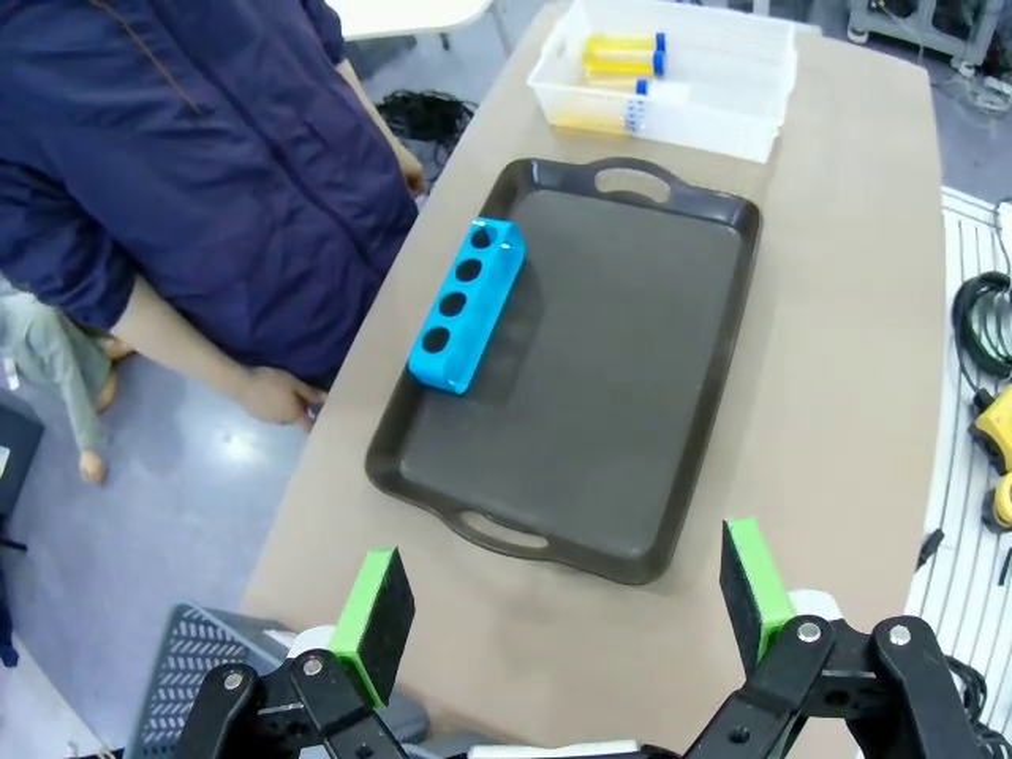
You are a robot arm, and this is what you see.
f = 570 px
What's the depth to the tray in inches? 19.8
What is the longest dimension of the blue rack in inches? 6.8
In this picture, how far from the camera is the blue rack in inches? 20.0
